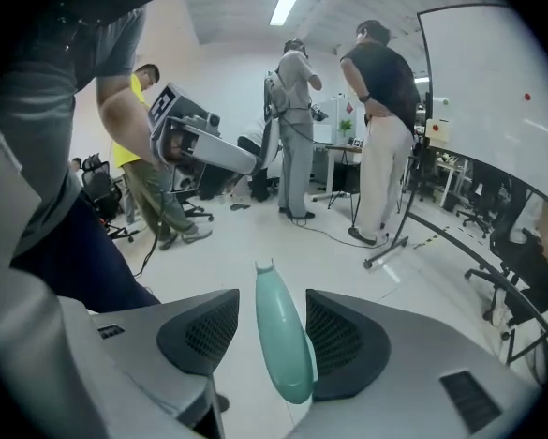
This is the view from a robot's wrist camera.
(1) Find the distance between point (330, 90) and point (336, 242). Answer in m.
Solution: 4.54 m.
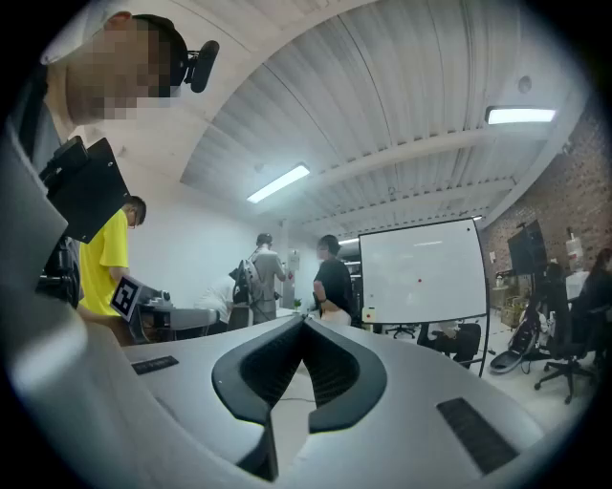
(2) Find the distance between point (370, 256) and point (258, 142). Answer in m.
Solution: 3.04 m.
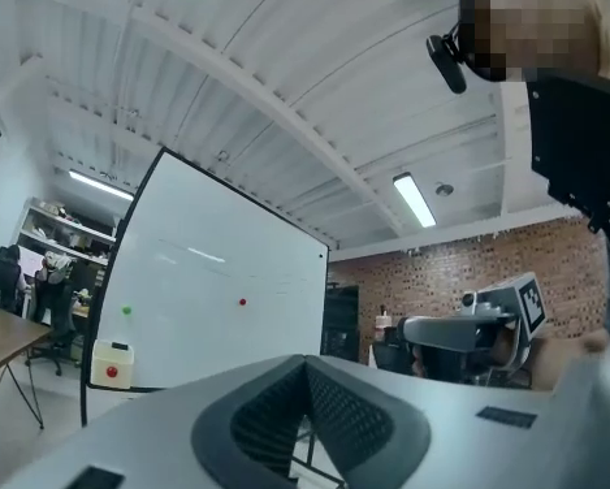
(3) Find the distance between point (308, 267) and point (396, 180). Answer in m.
Solution: 2.04 m.
